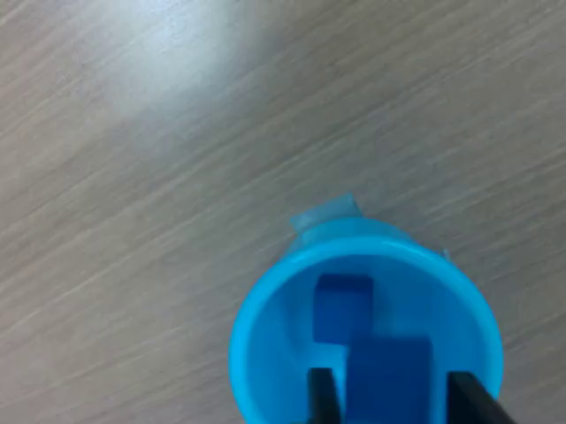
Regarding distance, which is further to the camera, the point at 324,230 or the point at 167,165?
the point at 167,165

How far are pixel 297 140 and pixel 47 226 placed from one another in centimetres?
13.5

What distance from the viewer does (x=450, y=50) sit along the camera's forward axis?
0.244 metres

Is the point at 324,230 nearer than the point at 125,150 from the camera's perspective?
Yes

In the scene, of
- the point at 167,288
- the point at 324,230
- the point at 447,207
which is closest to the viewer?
the point at 324,230

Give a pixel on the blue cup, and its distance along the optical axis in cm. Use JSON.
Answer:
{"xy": [264, 336], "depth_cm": 23.5}

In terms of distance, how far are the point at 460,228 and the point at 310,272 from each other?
0.245 ft

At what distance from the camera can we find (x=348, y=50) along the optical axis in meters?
0.247

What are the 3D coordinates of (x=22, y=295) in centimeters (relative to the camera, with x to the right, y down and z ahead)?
(-13.6, 4.3, 28.7)

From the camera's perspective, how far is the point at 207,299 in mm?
279

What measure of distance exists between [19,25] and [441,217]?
0.220m

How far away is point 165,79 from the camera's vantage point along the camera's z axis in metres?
0.257

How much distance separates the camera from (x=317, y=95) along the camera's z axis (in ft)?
0.829

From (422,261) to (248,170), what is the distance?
0.105m

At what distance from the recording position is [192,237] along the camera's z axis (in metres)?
0.272

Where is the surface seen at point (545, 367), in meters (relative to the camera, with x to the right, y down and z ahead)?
(0.131, 0.076, 0.271)

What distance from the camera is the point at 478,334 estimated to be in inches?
7.69

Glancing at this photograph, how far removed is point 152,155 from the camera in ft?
0.871
